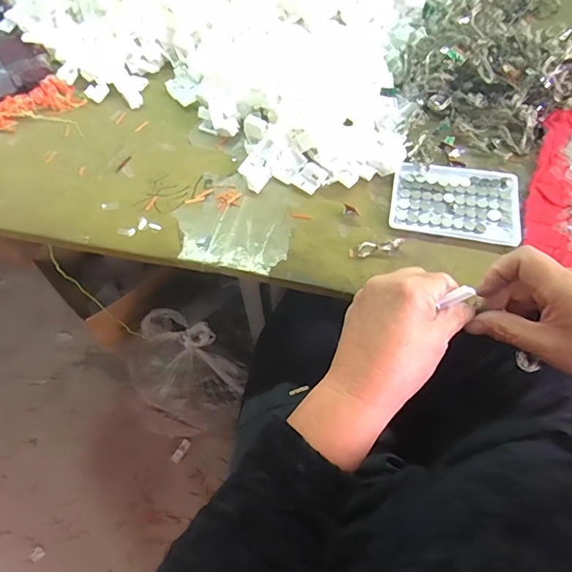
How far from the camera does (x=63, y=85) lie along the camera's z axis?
0.596m

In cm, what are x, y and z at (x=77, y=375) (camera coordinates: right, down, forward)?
(-55.1, 23.7, 119.7)

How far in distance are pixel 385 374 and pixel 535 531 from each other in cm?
10.4

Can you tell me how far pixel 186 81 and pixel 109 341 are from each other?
0.828 m

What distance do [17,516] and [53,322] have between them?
1.592ft

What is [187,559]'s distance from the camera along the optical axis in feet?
0.858

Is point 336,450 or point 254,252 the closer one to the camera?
point 336,450

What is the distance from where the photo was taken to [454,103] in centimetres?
54.0

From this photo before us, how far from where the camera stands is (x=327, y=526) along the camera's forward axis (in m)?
0.261

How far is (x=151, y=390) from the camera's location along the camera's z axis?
1044 millimetres

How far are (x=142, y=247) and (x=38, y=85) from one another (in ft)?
0.970

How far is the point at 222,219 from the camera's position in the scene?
48.5cm

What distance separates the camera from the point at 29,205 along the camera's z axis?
500 mm

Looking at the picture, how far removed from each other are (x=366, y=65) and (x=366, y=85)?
4.7 centimetres

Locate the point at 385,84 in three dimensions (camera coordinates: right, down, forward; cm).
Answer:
(12.0, -24.3, 54.5)

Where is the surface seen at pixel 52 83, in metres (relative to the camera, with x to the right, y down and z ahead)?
(-0.304, -0.263, 0.587)

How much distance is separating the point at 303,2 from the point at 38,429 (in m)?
1.119

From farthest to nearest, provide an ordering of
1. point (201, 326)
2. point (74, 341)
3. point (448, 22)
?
point (74, 341) → point (201, 326) → point (448, 22)

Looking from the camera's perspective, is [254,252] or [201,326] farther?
[201,326]

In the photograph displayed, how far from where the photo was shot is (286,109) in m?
0.512

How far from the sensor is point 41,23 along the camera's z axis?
64.1cm

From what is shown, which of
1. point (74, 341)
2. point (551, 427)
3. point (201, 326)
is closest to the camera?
point (551, 427)

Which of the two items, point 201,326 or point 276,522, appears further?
point 201,326
